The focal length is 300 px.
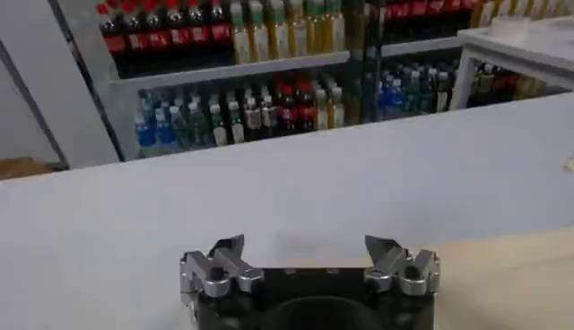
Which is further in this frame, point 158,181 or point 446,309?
point 158,181

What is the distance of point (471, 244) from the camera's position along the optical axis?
0.845 feet

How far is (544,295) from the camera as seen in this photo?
21.4cm

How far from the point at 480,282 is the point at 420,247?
0.049 metres

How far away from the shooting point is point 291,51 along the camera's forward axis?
1.117 meters

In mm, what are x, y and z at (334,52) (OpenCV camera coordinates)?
(181, -449, 1139)

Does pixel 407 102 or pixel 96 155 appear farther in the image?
pixel 96 155

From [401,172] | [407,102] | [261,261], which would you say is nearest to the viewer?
[261,261]

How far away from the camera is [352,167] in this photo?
0.368m

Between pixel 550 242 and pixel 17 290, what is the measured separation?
46.0cm

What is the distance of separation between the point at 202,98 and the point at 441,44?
1.002m

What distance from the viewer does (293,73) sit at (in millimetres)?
1268

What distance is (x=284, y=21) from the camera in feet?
3.507

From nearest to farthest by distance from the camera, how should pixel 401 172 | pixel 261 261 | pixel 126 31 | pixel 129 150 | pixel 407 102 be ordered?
pixel 261 261 → pixel 401 172 → pixel 126 31 → pixel 129 150 → pixel 407 102

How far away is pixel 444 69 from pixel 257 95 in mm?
822

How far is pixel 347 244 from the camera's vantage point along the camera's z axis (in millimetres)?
268

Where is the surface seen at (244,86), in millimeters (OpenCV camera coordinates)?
(-194, -366, 1317)

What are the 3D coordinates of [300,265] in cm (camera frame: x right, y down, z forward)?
(1.1, 8.3, 25.2)

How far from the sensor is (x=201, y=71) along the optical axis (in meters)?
1.056

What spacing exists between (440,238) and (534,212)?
0.103 m

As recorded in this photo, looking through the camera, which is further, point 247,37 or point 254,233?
point 247,37

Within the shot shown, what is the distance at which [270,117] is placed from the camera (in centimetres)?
120.6

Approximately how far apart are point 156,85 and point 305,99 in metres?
0.563
